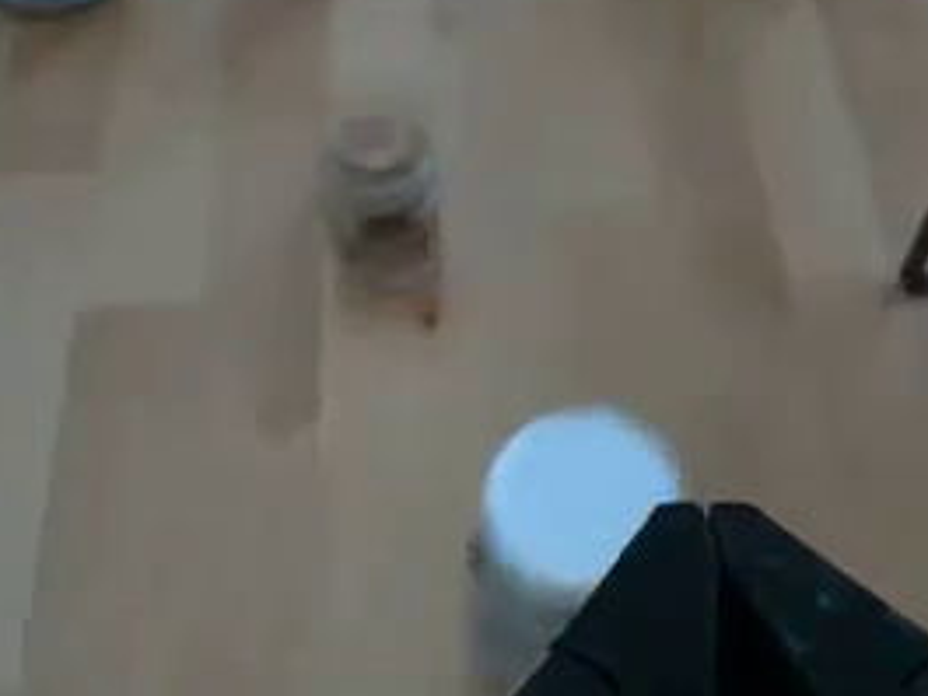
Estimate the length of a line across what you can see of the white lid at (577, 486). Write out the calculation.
True size ~ 4.9 cm
Edge pixels: (494, 577), (636, 423)
Apparent size = sqrt((636 - 494)**2 + (577 - 423)**2) = 209 px
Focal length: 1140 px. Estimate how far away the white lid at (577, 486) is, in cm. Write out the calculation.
Distance from the camera = focal length * true size / apparent size = 1140 * 4.9 / 209 = 26.7 cm
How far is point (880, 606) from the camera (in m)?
0.082
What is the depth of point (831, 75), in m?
0.496
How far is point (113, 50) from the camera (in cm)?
46.9
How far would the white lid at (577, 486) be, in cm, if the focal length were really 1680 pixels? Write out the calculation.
Distance from the camera = focal length * true size / apparent size = 1680 * 4.9 / 209 = 39.4 cm
